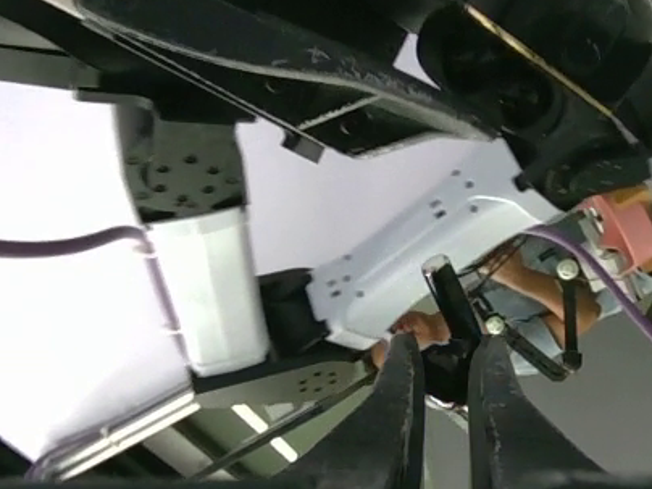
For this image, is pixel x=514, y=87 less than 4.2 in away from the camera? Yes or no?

no

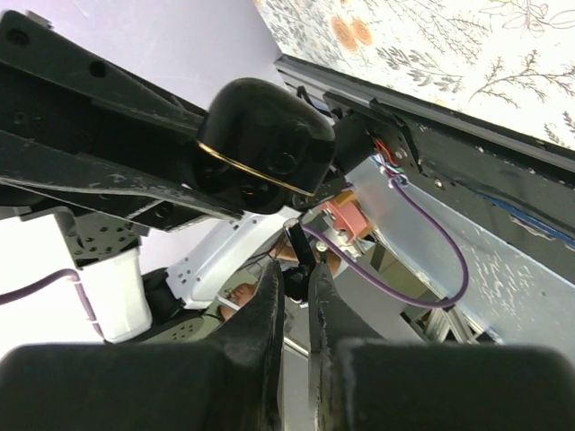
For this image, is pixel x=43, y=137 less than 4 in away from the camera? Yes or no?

no

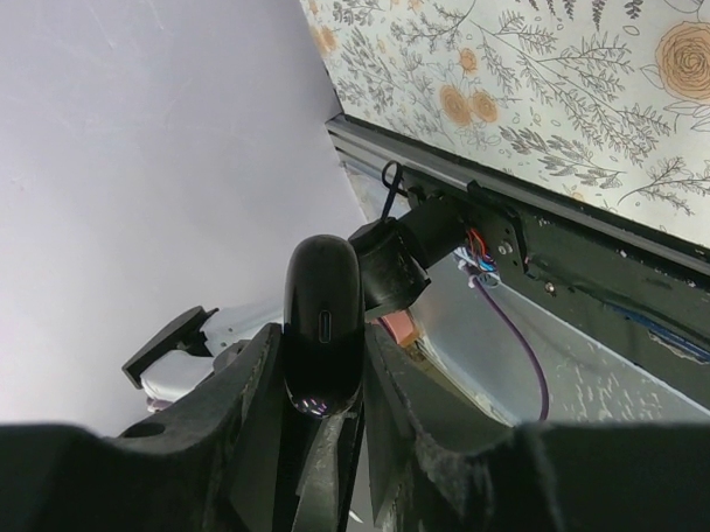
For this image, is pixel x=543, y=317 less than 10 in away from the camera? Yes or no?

no

